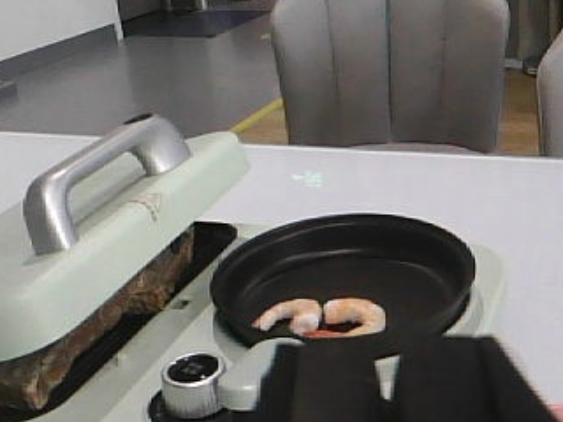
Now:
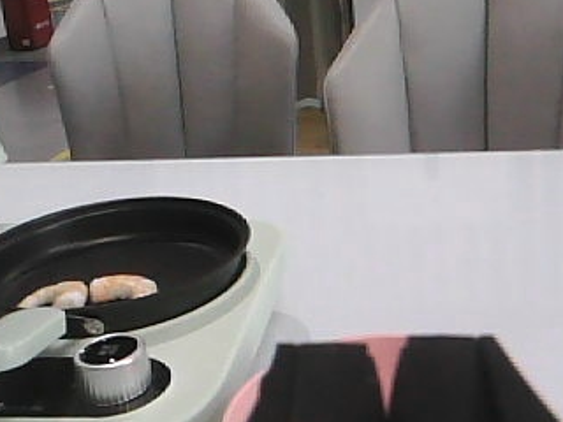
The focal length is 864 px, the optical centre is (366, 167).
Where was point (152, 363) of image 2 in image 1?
hidden
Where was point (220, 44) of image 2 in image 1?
[431, 17]
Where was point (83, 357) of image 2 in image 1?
hidden
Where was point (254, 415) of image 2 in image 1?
on the gripper
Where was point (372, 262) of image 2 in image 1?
out of view
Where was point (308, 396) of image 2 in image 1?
on the gripper
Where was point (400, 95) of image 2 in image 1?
out of view
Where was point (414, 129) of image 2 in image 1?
out of view
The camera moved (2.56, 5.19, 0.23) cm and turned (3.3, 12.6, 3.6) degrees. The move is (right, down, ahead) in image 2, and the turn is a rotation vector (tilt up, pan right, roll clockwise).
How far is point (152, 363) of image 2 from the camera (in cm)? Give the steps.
Match in image 1: hidden, so can't triangulate
Depth ≈ 42.2 cm
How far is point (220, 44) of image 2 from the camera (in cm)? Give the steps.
Match in image 1: (431, 17)
Lens distortion: small
With the camera's turn undone = (431, 17) rotated by (-3.3, -12.6, -3.6) degrees = (232, 69)
Parallax in y = 69 - 44 = 25 px
Pixels from centre = 69 - 167 = -98 px
Depth = (focal length · move down - pixels from centre · move ahead) / parallax = (864 · 5.19 - (-98) · 0.23) / 25 = (4484.16 - (-22.54)) / 25 = 4506.7 / 25 = 180.3 cm
